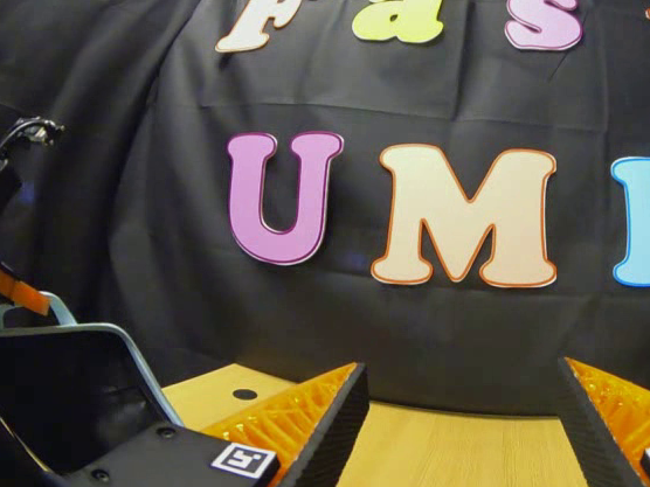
<question>How far back from the lens is the point at (173, 95)?
Options: 94.4 cm | 53.3 cm</question>
<answer>94.4 cm</answer>
<question>Checking: how far is the point at (173, 95) from the point at (460, 194)?
Options: 122.9 cm | 58.2 cm | 84.6 cm</question>
<answer>84.6 cm</answer>
<question>How distant is the point at (341, 222) from the point at (488, 269)?
Options: 67.6 cm | 323.3 cm | 30.9 cm | 147.8 cm</question>
<answer>30.9 cm</answer>
<question>At what distance from the camera does the point at (460, 194) appear?
Options: 68.3 cm | 35.3 cm</question>
<answer>68.3 cm</answer>
<question>How far is the point at (299, 192) from the point at (442, 308)?
Options: 58.4 cm | 129.3 cm | 86.9 cm | 39.3 cm</question>
<answer>39.3 cm</answer>
<question>Need depth of the point at (393, 169) from the camera.
Options: 72.5 cm | 33.5 cm</question>
<answer>72.5 cm</answer>
<question>Compared with the point at (299, 192), is the point at (488, 269) farther from the camera?
Options: No | Yes</question>
<answer>No</answer>
